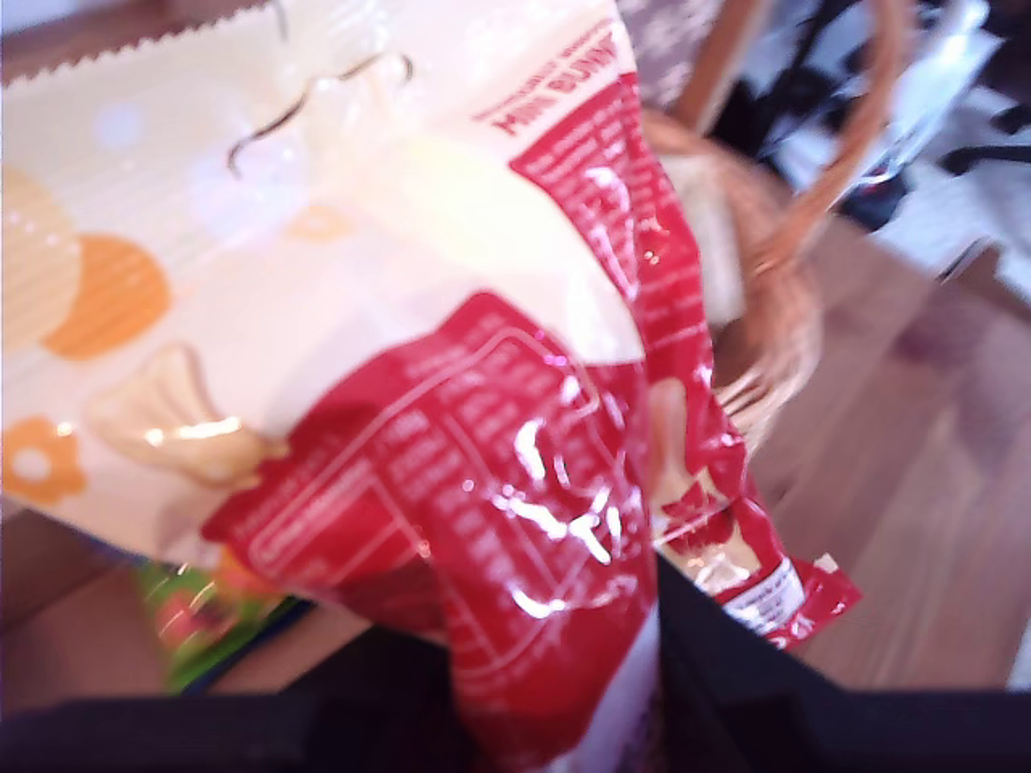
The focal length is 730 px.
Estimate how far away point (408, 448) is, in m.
0.080
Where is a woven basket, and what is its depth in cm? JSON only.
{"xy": [767, 350], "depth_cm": 29.2}
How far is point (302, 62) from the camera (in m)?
0.086
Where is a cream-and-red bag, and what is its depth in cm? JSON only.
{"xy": [371, 347], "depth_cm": 8.3}
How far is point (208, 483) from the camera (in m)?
0.080
